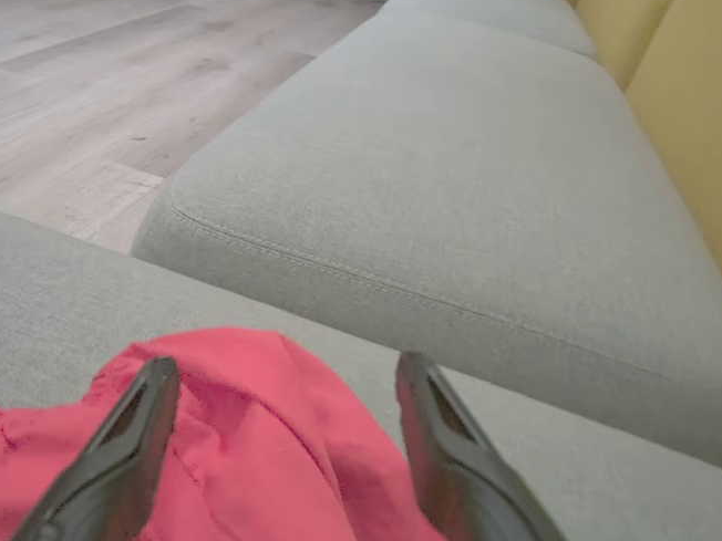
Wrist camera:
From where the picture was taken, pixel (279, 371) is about 180 mm away.
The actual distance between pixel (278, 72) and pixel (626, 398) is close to 1740 mm.
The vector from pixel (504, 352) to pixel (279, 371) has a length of 301 mm.
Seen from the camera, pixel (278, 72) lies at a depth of 1923 mm.
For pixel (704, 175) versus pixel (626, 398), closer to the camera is pixel (626, 398).
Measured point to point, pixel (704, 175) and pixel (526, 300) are 476 mm apart.
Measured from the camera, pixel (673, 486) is 293 mm away.
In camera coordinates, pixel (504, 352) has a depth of 446 mm.
